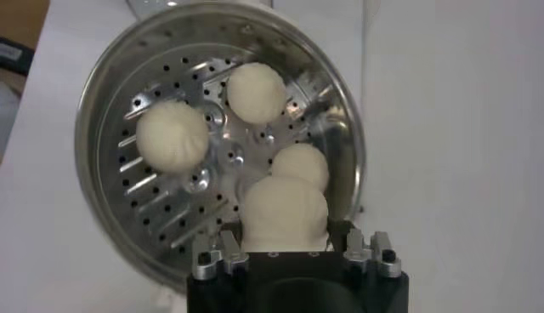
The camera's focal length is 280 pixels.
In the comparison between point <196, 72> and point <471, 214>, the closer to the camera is point <196, 72>.
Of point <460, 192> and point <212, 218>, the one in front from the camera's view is point <212, 218>.
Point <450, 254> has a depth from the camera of forty-eight centimetres.
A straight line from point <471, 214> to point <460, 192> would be four centimetres long.
